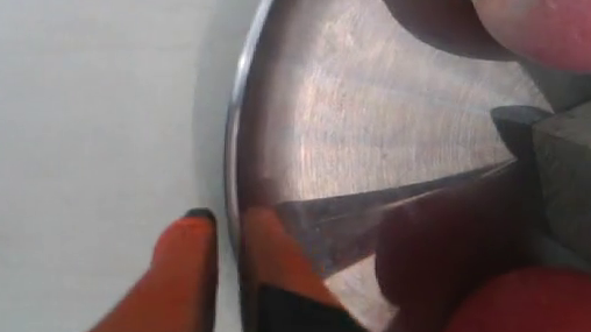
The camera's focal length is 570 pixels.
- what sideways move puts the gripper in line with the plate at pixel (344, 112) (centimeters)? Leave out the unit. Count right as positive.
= +3
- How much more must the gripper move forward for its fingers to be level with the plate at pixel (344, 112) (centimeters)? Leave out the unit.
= 6
